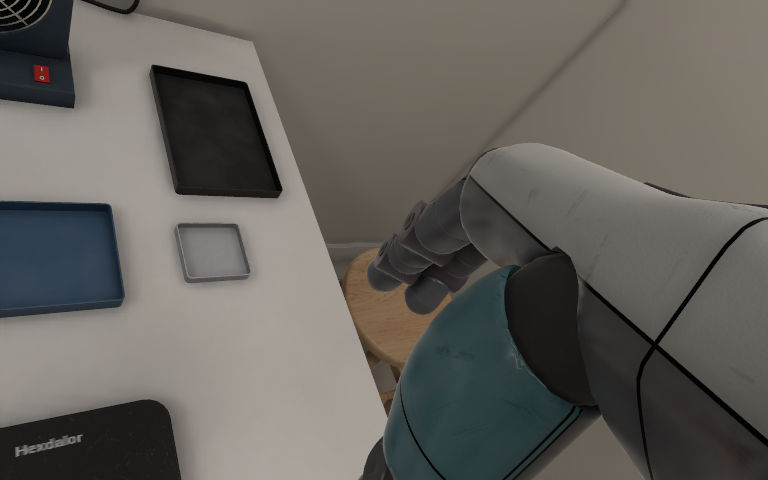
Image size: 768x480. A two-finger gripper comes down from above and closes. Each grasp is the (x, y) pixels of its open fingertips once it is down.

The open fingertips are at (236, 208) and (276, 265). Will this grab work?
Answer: No

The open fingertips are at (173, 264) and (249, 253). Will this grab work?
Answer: Yes

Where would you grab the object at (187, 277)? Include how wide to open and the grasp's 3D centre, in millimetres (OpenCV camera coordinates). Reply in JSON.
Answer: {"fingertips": [[169, 254], [251, 251]], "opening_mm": 90, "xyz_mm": [-188, 14, 547]}

